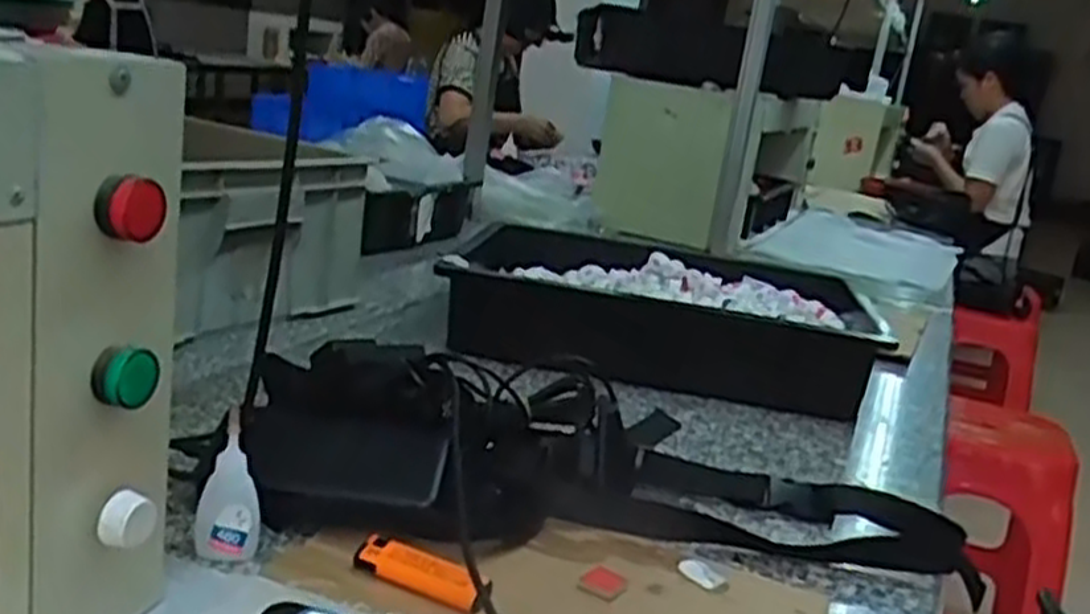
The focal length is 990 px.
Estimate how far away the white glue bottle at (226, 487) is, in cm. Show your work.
Edges: (232, 406), (232, 561)
True span ≈ 8.9 cm
Span in the image = 561 - 406 = 155 px
Distance = focal length × true span / span in the image = 990 × 8.9 / 155 = 56.8 cm
